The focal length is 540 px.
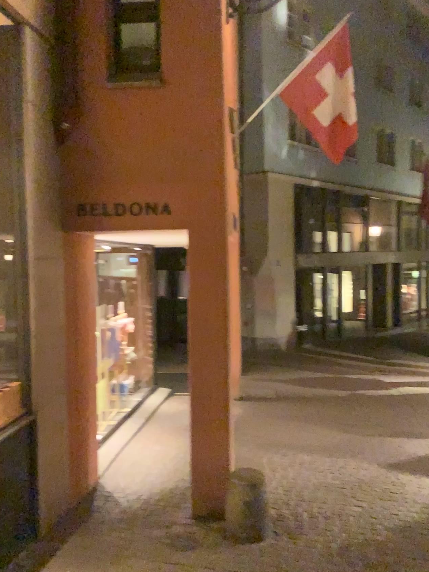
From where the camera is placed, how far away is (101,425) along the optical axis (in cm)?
497

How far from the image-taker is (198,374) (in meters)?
4.16

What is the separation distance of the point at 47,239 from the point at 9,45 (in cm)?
127

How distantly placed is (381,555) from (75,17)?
420cm

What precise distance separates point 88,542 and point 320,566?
148 cm

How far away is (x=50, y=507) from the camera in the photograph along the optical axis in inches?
145

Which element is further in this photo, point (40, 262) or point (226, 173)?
point (226, 173)

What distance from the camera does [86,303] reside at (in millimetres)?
4174

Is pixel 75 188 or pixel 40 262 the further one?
pixel 75 188

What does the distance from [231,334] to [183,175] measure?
1203 millimetres

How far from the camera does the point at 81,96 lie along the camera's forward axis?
12.8ft

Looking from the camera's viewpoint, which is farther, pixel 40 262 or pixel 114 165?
pixel 114 165

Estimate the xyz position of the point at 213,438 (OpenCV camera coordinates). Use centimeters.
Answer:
(-1, 112, 404)

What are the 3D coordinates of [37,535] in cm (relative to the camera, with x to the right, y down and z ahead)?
(-113, 159, 349)

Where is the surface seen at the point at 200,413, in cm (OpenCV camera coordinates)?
(-10, 96, 413)

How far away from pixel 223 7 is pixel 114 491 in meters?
3.79

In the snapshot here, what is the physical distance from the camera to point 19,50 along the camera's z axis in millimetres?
3410

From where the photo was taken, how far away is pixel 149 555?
3428 mm

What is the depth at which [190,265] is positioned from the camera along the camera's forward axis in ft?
13.4

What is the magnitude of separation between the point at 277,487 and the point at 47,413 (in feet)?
7.05

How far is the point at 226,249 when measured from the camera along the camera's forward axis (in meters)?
3.90
